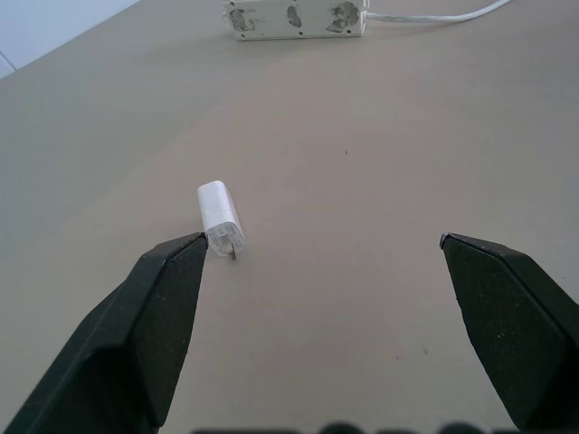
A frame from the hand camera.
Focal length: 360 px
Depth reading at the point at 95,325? Relative to the camera, the point at 95,325 sits at a depth of 6.0 cm.
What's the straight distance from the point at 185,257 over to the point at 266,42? The vector from the point at 185,257 to the point at 266,42 has a length of 41.5 cm.
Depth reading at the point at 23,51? The estimated depth of the point at 23,51 from the camera is 54.3 cm.
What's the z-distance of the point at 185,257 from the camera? By my estimate, the point at 185,257 is 8.4 cm from the camera.
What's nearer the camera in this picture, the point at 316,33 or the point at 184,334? Out of the point at 316,33 and the point at 184,334, closest to the camera is the point at 184,334.
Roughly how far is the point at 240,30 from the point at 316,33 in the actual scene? Taking depth into account, the point at 240,30 and the point at 316,33 are 9.8 cm apart.
